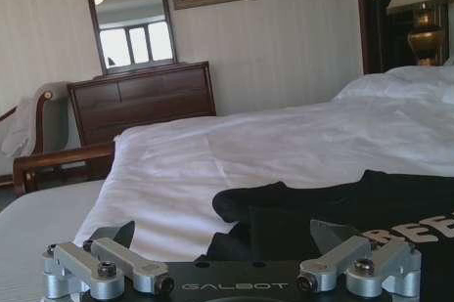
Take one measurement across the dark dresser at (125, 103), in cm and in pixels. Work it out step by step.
True size ≈ 112.6 cm
Edges: (75, 116), (210, 82)
Size in the image = sqrt((210 - 75)^2 + (116 - 82)^2) = 139 px
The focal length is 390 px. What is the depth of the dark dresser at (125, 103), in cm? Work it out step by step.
Distance from the camera = focal length * true size / size in the image = 390 * 112.6 / 139 = 315.9 cm
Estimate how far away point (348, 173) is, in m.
0.754
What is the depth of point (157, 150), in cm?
123.5
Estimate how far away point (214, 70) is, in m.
3.635
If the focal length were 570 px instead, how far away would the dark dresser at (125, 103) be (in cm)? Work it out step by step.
Distance from the camera = focal length * true size / size in the image = 570 * 112.6 / 139 = 461.7 cm
